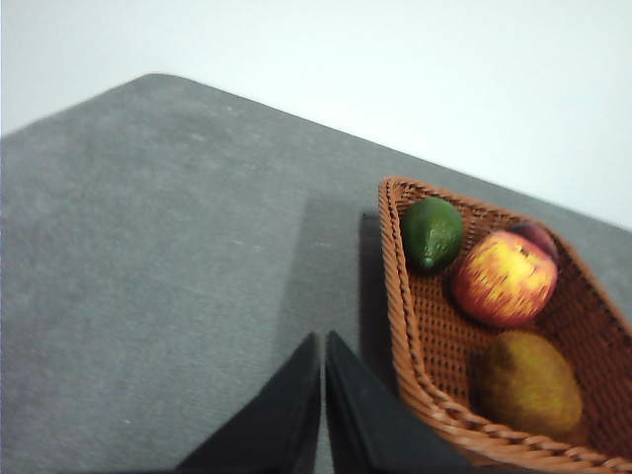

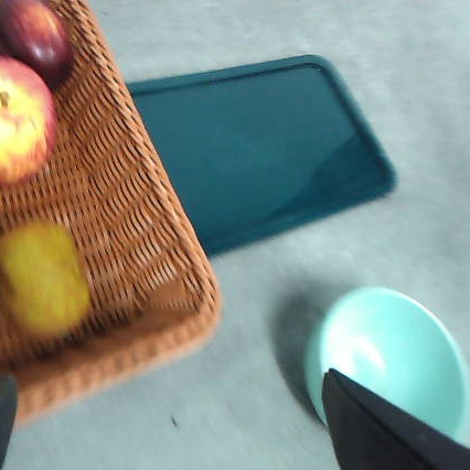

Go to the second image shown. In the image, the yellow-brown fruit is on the left.
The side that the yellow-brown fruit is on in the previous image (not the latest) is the right.
